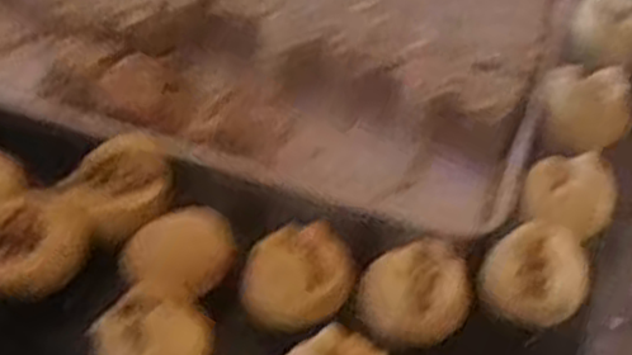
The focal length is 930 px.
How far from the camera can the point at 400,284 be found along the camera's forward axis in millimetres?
669

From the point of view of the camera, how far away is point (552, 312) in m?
0.671

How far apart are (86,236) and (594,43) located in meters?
0.492

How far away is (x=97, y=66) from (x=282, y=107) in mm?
169

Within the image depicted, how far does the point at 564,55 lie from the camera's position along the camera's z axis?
2.789ft

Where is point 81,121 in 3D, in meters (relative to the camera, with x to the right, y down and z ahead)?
(-0.199, -0.048, 0.795)

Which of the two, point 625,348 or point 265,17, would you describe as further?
point 265,17

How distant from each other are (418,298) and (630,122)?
282 millimetres

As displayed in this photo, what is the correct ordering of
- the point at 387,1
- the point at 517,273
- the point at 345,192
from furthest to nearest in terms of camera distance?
the point at 387,1
the point at 345,192
the point at 517,273

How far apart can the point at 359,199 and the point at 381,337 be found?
0.148 meters

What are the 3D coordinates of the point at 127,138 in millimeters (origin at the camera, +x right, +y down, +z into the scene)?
(-152, -31, 754)

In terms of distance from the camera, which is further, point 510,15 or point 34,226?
point 510,15

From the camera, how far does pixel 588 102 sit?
0.810 meters

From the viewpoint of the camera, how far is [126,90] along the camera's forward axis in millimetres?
814

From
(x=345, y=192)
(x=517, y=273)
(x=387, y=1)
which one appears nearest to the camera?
(x=517, y=273)

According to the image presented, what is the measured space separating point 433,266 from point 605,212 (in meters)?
0.150

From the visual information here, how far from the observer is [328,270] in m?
0.677

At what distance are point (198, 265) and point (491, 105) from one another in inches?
11.19

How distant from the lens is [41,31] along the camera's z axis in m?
0.864

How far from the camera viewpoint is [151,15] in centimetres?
83.2

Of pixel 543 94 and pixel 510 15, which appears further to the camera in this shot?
pixel 510 15

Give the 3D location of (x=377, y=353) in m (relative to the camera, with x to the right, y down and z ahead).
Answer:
(0.043, 0.121, 0.635)

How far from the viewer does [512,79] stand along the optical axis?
805 mm
